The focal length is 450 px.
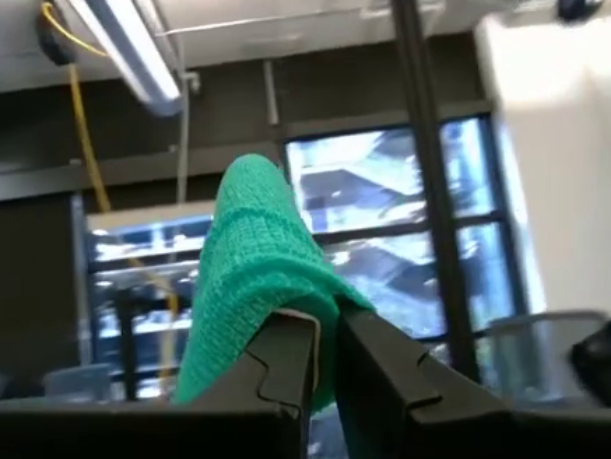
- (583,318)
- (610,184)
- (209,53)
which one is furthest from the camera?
(209,53)

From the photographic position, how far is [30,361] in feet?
10.497

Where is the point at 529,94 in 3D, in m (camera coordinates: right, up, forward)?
(1.600, 0.969, 3.389)

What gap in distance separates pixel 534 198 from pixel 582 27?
1280 mm

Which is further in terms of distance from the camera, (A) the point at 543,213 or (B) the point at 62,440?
(A) the point at 543,213

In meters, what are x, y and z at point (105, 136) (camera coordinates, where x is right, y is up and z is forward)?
(-1.633, 0.757, 3.572)

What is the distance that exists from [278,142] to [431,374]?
3609 mm

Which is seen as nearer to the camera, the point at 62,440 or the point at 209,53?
the point at 62,440

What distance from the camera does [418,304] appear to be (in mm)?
3467

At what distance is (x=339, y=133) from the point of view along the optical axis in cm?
361.9

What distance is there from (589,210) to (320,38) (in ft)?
7.599

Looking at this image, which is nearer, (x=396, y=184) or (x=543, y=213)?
(x=543, y=213)

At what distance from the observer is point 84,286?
337.3 centimetres

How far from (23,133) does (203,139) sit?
150.7 centimetres

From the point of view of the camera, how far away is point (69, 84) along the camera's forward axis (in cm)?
366.2

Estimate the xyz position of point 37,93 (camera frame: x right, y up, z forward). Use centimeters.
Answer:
(-224.9, 114.2, 361.6)

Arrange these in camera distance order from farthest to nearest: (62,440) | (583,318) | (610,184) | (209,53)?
(209,53) → (610,184) → (583,318) → (62,440)

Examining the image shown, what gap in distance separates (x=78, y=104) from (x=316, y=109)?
1.958 m

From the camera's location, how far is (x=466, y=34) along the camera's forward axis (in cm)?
378.7

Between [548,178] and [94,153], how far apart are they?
341.8 cm

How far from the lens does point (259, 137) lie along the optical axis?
141.76 inches

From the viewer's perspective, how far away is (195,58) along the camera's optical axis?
3.614 meters

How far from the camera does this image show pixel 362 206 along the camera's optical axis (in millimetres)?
3593
